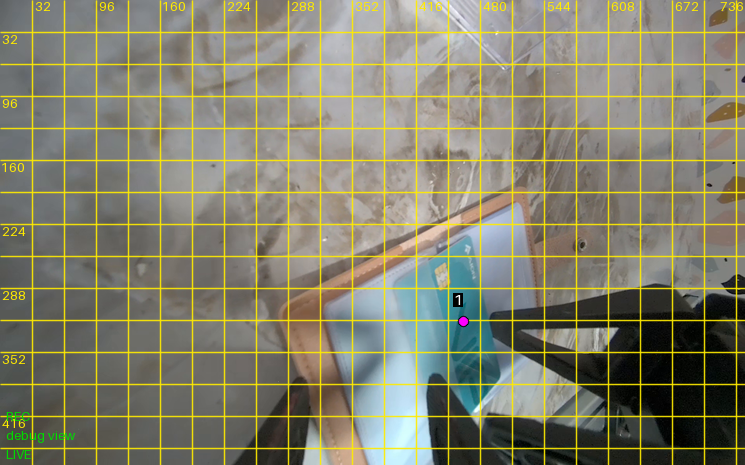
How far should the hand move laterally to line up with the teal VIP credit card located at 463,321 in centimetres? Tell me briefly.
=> 5.1 cm to the right, approximately.
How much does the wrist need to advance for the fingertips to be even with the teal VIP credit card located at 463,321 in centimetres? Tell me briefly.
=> About 4.3 cm along the axis.
